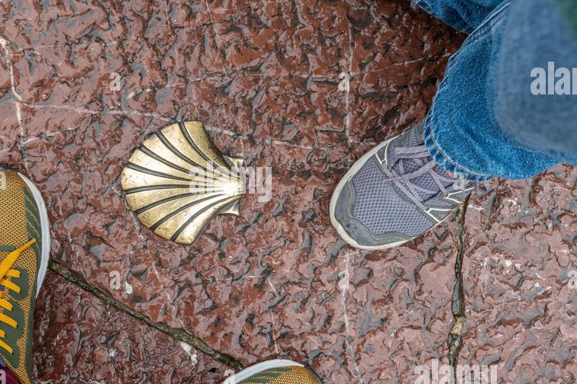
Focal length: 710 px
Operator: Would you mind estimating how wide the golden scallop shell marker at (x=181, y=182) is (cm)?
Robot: About 12.2 cm, judging by the image.
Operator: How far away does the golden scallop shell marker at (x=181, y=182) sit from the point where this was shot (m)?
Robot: 0.718 m, roughly.
